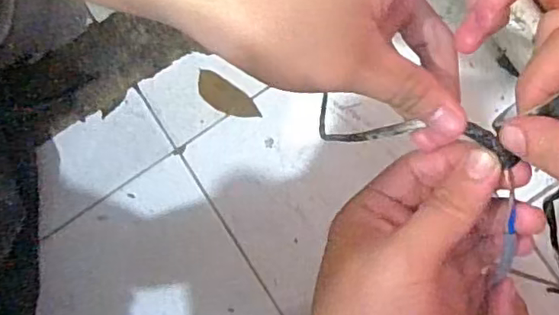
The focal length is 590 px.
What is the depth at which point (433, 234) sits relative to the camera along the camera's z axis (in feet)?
0.768

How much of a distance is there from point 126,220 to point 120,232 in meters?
0.015

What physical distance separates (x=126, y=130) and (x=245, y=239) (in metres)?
0.200

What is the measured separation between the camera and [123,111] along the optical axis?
0.744m

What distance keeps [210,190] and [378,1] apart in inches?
20.78

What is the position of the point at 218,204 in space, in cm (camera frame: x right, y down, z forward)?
(-7.3, 5.4, 72.5)

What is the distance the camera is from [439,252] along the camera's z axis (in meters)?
0.233

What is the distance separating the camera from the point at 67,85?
72.9 centimetres

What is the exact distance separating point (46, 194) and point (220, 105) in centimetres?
23.4

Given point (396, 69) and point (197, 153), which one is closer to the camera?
point (396, 69)

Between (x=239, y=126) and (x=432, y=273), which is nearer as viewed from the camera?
(x=432, y=273)

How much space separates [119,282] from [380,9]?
594mm

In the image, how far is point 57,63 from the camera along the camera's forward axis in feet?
2.340

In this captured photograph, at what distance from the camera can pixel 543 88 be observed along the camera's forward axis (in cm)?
23.0

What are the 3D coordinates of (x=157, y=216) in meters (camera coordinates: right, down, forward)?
(-0.148, 0.069, 0.736)

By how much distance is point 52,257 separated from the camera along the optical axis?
73.2cm

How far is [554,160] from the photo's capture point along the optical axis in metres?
0.216

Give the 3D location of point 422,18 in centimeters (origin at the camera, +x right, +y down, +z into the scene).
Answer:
(6.5, -6.3, 25.7)

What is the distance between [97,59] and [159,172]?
16.3 cm

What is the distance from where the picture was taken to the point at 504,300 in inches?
11.09
